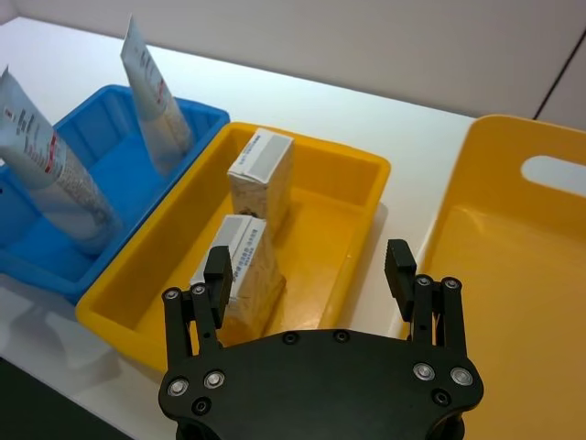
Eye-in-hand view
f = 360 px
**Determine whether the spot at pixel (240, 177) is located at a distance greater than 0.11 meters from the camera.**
yes

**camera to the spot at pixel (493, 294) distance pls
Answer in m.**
0.324 meters

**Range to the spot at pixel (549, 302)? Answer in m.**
0.318 meters

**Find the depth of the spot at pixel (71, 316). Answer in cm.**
32.9 centimeters

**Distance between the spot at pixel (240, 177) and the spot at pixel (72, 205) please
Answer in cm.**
15.5 centimeters

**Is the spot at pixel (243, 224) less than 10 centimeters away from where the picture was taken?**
no

